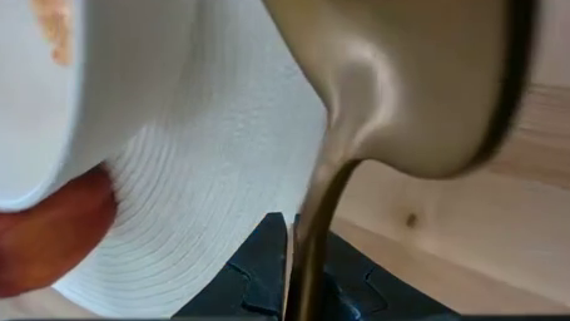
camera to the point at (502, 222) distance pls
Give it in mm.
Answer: Estimated at 130 mm.
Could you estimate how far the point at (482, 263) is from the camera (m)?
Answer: Approximately 0.137 m.
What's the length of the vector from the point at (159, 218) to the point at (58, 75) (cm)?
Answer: Best guess: 8.8 cm.
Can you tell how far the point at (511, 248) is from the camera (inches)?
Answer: 5.2 in or so.
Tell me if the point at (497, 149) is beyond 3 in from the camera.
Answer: yes
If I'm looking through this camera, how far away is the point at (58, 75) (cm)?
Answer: It's roughly 18.2 cm from the lens.
